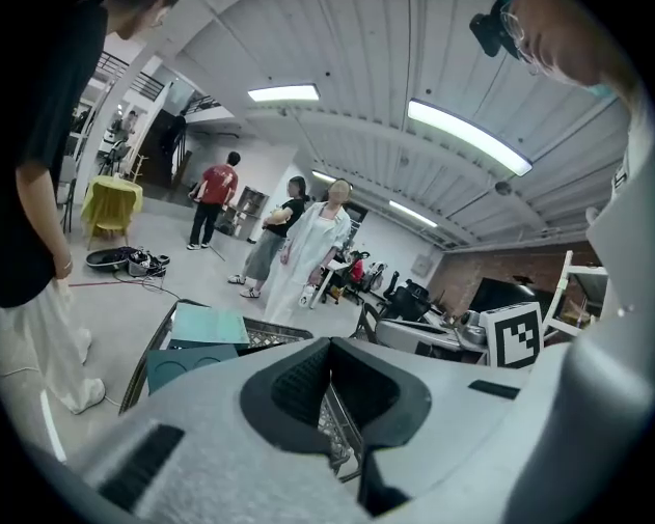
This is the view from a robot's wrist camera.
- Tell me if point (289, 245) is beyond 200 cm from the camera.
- nope
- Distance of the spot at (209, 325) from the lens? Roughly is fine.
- Maybe 43 cm.
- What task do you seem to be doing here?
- Possibly handling the teal boxes in the basket
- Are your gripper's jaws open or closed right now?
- They look partly open
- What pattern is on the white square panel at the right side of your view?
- A black-and-white blocky marker pattern
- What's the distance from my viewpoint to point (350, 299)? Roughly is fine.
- Roughly 363 cm from the viewpoint.
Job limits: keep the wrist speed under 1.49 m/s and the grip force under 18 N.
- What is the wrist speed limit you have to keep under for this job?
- The wrist speed must stay under 1.49 m/s.
